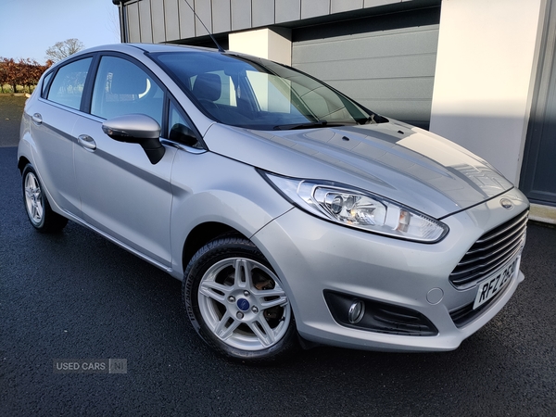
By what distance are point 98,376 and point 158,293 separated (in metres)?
0.88

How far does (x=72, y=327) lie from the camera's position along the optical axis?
2611 millimetres

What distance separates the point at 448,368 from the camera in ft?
7.51

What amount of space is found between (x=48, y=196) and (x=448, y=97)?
13.9 ft

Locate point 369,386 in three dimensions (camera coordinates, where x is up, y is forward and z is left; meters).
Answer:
(-0.84, 2.15, -0.43)

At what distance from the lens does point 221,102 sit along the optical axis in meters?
2.57

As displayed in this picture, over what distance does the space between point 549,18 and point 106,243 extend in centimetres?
474

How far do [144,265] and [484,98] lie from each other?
3887mm

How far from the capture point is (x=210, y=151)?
7.31 feet

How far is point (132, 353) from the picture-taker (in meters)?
2.38

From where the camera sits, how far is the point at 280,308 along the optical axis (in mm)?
2211

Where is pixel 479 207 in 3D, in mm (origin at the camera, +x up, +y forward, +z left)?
(6, 2023, -896)

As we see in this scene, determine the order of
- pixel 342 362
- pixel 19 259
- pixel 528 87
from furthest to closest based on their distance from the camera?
pixel 528 87, pixel 19 259, pixel 342 362

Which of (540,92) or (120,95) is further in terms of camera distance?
(540,92)

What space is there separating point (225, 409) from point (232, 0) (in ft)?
23.7

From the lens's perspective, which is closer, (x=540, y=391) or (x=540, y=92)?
(x=540, y=391)

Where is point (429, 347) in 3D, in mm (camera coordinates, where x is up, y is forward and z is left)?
(-573, 1869, -622)

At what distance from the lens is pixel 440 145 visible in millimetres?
2781

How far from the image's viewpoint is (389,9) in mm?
5656

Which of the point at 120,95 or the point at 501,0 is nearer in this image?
the point at 120,95

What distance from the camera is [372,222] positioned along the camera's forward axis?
1832 mm

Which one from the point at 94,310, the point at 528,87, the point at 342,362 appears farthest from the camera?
the point at 528,87

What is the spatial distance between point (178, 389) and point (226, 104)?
1515mm
